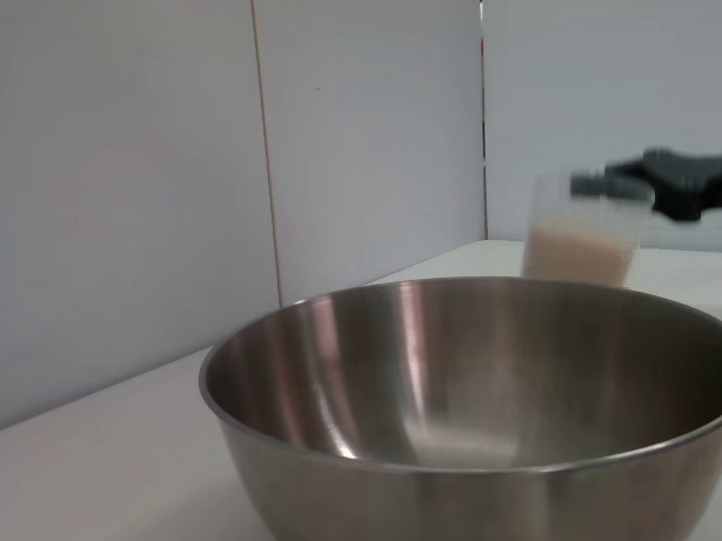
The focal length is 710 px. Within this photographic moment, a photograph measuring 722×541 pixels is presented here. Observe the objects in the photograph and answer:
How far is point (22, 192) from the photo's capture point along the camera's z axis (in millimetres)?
463

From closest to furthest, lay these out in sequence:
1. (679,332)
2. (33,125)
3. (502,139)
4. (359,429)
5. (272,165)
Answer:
1. (679,332)
2. (359,429)
3. (33,125)
4. (272,165)
5. (502,139)

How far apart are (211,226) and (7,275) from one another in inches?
6.67

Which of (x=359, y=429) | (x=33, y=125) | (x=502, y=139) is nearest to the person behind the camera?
(x=359, y=429)

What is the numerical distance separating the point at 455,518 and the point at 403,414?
0.616 ft

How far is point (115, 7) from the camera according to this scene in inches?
19.81

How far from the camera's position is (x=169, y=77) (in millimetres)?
544

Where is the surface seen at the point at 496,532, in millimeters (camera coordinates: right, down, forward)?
(38, 74, 203)

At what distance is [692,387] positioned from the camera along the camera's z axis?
0.999ft

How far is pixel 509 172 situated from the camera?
36.73 inches

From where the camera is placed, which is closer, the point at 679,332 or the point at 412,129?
the point at 679,332

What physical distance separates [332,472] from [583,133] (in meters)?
0.73

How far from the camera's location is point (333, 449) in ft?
1.20

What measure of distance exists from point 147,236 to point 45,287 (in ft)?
0.28

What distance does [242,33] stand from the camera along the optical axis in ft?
1.96

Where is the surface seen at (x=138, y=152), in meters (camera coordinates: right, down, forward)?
(-0.164, -0.087, 0.528)

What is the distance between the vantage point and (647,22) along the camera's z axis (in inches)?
31.04

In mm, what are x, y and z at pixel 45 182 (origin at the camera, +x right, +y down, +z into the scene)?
(-208, -58, 474)

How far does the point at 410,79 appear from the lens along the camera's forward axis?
79.9 cm

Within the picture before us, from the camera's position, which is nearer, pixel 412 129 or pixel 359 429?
pixel 359 429

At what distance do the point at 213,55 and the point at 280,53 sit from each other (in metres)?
0.08

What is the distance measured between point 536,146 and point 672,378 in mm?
621

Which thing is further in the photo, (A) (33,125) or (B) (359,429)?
(A) (33,125)
